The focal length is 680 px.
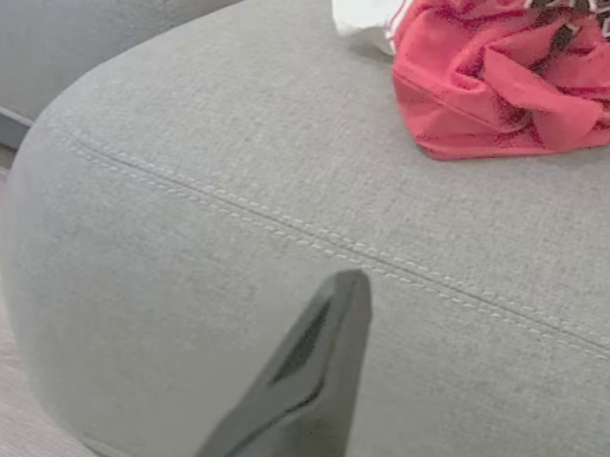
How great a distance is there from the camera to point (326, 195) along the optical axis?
367mm

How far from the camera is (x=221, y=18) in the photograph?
20.28 inches

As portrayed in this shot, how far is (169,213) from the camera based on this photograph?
394 millimetres

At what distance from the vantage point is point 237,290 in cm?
37.7

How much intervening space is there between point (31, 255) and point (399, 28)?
0.25 m

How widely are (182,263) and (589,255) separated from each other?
21.2 centimetres

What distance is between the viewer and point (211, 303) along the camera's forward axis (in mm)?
387

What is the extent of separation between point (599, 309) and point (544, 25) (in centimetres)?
15.4

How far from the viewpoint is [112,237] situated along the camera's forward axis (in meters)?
0.41

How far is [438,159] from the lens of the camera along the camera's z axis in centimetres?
36.9

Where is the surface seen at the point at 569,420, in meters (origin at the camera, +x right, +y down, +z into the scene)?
(0.120, 0.092, 0.304)

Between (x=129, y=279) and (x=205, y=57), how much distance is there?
14.7 cm

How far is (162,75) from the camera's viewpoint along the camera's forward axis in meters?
0.45

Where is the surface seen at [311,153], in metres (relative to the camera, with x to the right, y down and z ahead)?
(0.004, -0.041, 0.384)

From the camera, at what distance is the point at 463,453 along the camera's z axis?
33.9cm

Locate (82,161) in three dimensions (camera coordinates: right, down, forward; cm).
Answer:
(-11.7, -3.8, 42.5)

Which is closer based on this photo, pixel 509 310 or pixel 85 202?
pixel 509 310

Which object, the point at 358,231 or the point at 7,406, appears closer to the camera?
the point at 358,231

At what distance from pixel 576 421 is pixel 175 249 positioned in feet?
0.73

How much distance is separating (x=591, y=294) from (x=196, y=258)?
8.02 inches

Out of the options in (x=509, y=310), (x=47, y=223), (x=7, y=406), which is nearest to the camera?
(x=509, y=310)

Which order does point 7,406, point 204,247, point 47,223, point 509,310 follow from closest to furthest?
point 509,310 → point 204,247 → point 47,223 → point 7,406
